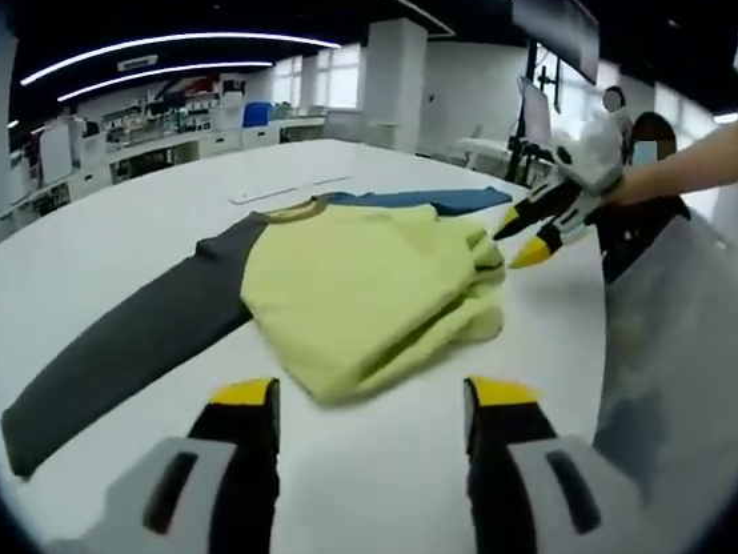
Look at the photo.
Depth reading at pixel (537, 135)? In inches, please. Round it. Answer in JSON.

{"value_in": 30}

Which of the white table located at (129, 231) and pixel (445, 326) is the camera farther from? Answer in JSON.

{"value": "white table located at (129, 231)"}

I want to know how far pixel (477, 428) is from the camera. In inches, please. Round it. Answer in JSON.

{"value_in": 3}

